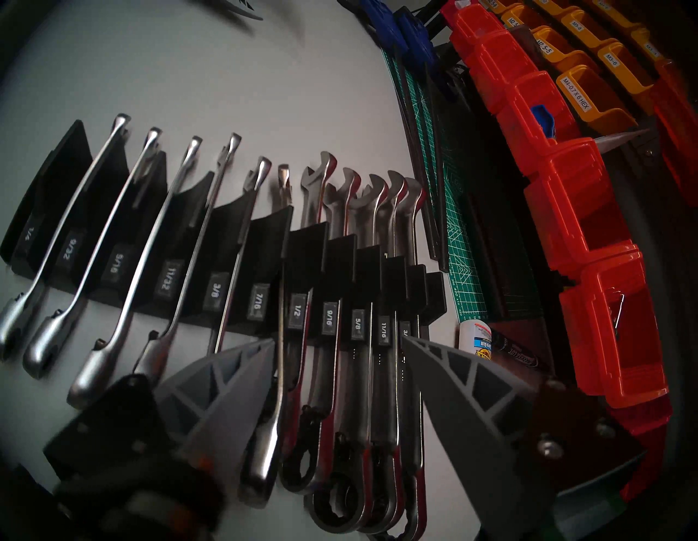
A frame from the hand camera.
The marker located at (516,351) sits 10.3 inches from the camera.
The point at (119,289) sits 3.4 inches from the camera.
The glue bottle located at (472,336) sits 8.5 inches from the camera.
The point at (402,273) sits 5.9 inches from the camera.
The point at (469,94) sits 22.3 inches from the camera.
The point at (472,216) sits 12.0 inches from the camera.
